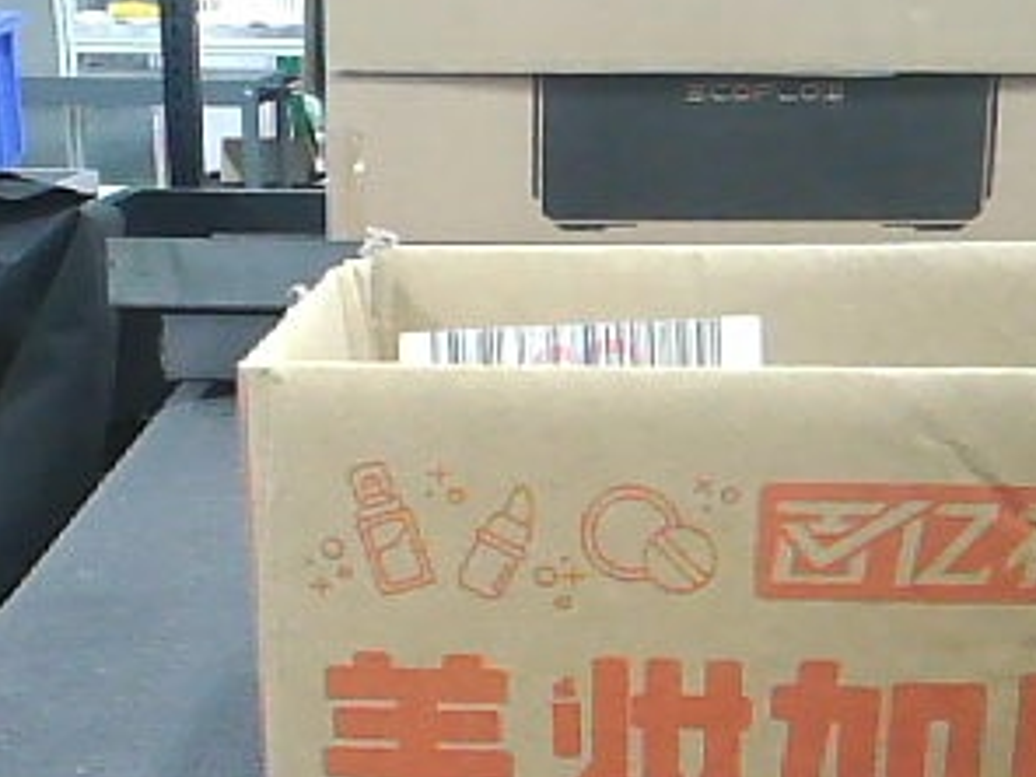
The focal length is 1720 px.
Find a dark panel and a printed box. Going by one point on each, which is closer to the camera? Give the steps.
Dark panel: at (768, 152), depth ≈ 87.0 cm
Printed box: at (778, 677), depth ≈ 32.8 cm
Comparison: 32.8 < 87.0
Closer: printed box
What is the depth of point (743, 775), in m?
0.335
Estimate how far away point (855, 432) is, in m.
0.311
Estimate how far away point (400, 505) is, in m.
0.323
